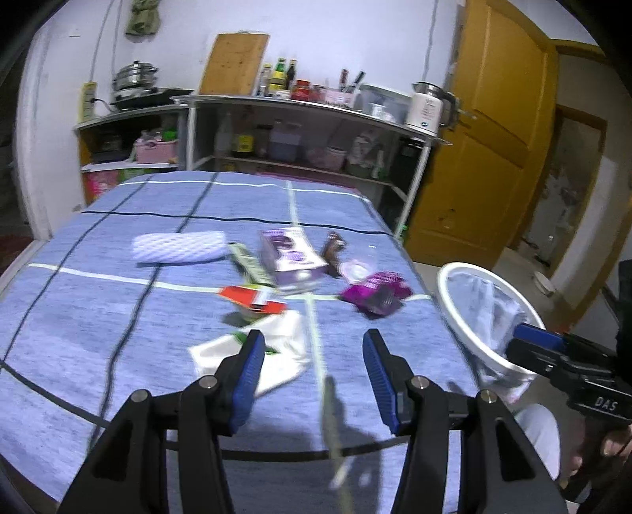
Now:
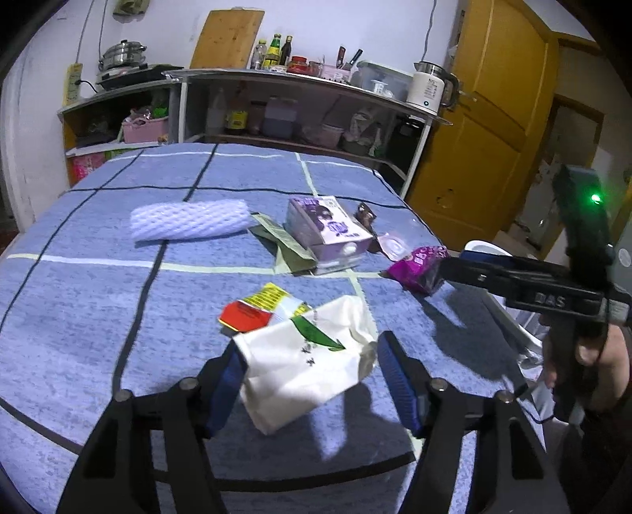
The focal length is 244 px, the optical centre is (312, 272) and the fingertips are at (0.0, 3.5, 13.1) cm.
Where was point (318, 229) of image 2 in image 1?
[275, 258]
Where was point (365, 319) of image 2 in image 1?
[298, 332]
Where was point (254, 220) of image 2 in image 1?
[230, 249]
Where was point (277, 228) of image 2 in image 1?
[248, 256]
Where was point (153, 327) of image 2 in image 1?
[142, 329]
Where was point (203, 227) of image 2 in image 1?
[188, 254]
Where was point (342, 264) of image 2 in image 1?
[300, 288]
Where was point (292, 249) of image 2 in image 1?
[254, 275]
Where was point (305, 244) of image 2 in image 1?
[269, 270]
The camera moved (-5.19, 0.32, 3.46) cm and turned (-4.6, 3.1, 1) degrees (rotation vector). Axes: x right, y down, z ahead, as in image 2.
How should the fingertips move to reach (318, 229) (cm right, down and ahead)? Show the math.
In image 1: (275, 258)
Lens distortion: small
With the camera's turn undone = (275, 258) rotated by (4.6, -3.1, -1) degrees = (261, 239)
Disparity in x = 261 - 318 = -57 px
Pixels from centre = 261 - 312 = -51 px
Depth = (focal length * move right - pixels from centre * move ahead) / disparity = (244 * (-5.19) - (-51) * 3.46) / (-57) = (-1266.36 - (-176.46)) / (-57) = -1089.9 / (-57) = 19.1 cm
Right of the camera = (x - centre x) * depth / focal length = (318 - 312) * 19.1 / 244 = 0.5 cm
Down from the camera = (y - centre y) * depth / focal length = (229 - 272) * 19.1 / 244 = -3.4 cm
Offset = (right, down, depth) - fingertips = (0.5, -3.4, 19.1) - (0.0, 3.5, 13.1) = (0.5, -6.9, 6.0) cm
Between the fingers? no
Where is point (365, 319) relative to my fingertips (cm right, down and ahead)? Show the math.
In image 1: (298, 332)
Lens distortion: small
With the camera's turn undone = (298, 332) rotated by (4.6, -3.1, -1) degrees = (286, 312)
Disparity in x = 286 - 365 = -79 px
Pixels from centre = 286 - 312 = -26 px
Depth = (focal length * move right - pixels from centre * move ahead) / disparity = (244 * (-5.19) - (-26) * 3.46) / (-79) = (-1266.36 - (-89.96)) / (-79) = -1176.4 / (-79) = 14.9 cm
Right of the camera = (x - centre x) * depth / focal length = (365 - 312) * 14.9 / 244 = 3.2 cm
Down from the camera = (y - centre y) * depth / focal length = (319 - 272) * 14.9 / 244 = 2.9 cm
Offset = (right, down, depth) - fingertips = (3.2, 2.9, 14.9) - (0.0, 3.5, 13.1) = (3.2, -0.6, 1.8) cm
Between the fingers? no
